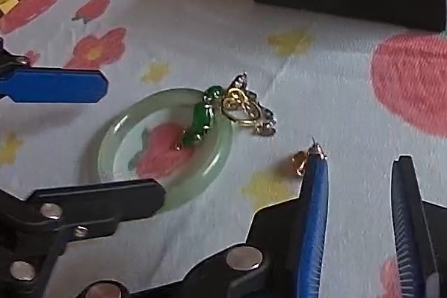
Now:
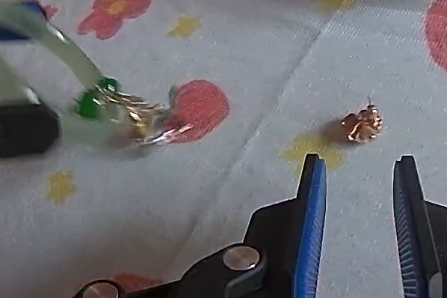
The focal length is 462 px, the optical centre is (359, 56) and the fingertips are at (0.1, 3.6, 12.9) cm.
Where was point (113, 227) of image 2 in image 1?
[96, 255]
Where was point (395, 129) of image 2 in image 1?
[339, 164]
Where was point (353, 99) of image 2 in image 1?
[303, 137]
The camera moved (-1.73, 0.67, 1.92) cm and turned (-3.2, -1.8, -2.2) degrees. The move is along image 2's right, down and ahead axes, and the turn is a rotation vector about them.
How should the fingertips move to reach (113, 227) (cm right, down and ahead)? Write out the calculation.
Same point in image 1: (96, 255)
Lens distortion: too large to triangulate
Estimated depth ~ 15.3 cm
Right of the camera ~ -9.7 cm
Down from the camera ~ 6.7 cm
Offset = (right, down, depth) - fingertips = (-9.7, 6.7, 15.3) - (0.1, 3.6, 12.9) = (-9.8, 3.1, 2.4) cm
Between the fingers? no
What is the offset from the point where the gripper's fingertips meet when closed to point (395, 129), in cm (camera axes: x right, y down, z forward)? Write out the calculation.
Same point in image 1: (339, 164)
Lens distortion: small
With the camera's turn undone = (339, 164) rotated by (3.2, 1.8, 2.2) degrees = (350, 136)
Disparity in x = 350 - 395 = -45 px
Pixels from centre = 350 - 359 = -9 px
Depth = (focal length * move right - pixels from centre * move ahead) / disparity = (462 * (-1.73) - (-9) * 1.92) / (-45) = (-799.26 - (-17.28)) / (-45) = -781.98 / (-45) = 17.4 cm
Right of the camera = (x - centre x) * depth / focal length = (395 - 359) * 17.4 / 462 = 1.4 cm
Down from the camera = (y - centre y) * depth / focal length = (129 - 56) * 17.4 / 462 = 2.7 cm
Offset = (right, down, depth) - fingertips = (1.4, 2.7, 17.4) - (0.1, 3.6, 12.9) = (1.3, -0.9, 4.5) cm
Between the fingers? no
